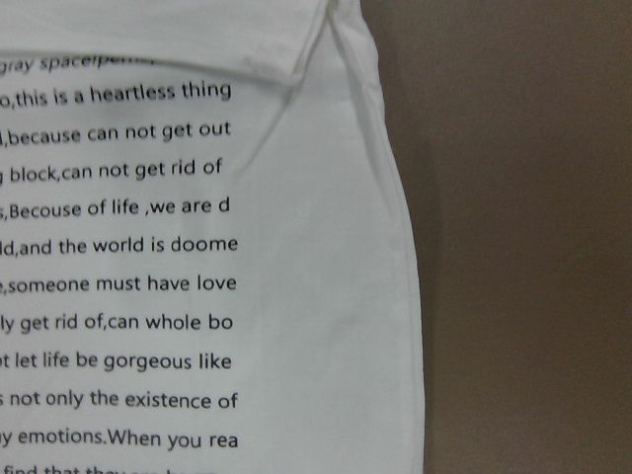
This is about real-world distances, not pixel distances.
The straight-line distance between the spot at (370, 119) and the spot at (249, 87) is 71mm.
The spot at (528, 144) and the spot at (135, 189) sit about 221mm from each other.
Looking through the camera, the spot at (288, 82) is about 256mm away.
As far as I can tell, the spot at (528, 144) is 248mm from the camera.
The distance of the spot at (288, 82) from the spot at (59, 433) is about 241mm.
